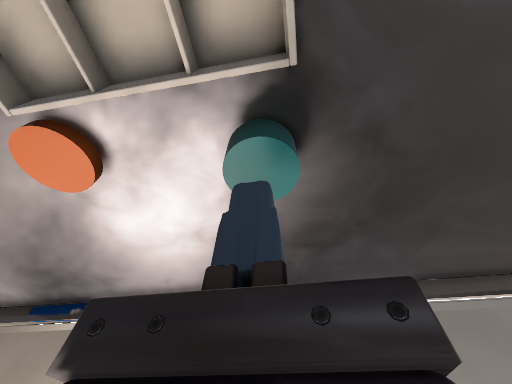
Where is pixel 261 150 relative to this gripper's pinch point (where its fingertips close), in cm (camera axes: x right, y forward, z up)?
(0.3, 1.8, 3.6)

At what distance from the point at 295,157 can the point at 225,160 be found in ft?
0.153

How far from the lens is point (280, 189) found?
169mm

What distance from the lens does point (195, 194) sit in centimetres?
21.2

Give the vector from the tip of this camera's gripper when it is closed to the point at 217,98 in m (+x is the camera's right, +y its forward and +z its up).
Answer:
(-0.027, 0.028, 0.074)

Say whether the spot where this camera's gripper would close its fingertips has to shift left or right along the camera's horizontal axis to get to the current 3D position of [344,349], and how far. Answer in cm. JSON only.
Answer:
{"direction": "right", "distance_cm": 1.9}

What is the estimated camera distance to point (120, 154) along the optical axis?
188 millimetres

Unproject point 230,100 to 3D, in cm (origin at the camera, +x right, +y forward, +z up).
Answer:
(-1.8, 16.0, 6.4)

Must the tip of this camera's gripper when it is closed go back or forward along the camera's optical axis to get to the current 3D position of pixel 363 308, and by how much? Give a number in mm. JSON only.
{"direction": "back", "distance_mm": 75}

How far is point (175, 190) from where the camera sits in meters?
0.210

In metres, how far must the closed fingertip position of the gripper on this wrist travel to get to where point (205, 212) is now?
0.108

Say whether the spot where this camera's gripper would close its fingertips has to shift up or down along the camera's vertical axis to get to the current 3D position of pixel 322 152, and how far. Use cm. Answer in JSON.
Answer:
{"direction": "up", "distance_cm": 4.1}

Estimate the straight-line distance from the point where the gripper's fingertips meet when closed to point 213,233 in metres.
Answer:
0.127

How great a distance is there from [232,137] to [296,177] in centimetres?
5.4

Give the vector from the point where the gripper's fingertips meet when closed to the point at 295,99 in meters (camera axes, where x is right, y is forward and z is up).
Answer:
(0.027, 0.027, 0.073)

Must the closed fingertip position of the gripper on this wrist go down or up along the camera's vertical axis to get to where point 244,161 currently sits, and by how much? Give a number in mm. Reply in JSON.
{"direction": "up", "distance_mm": 30}

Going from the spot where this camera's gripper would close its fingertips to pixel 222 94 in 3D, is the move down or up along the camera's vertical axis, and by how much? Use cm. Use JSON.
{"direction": "up", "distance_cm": 7.6}

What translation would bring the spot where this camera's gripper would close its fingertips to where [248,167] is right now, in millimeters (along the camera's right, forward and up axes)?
(-6, 27, 26)

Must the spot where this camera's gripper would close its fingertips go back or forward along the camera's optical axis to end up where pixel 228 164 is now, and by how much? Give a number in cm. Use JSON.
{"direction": "forward", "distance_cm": 2.5}

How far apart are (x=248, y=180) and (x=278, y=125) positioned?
0.045 metres
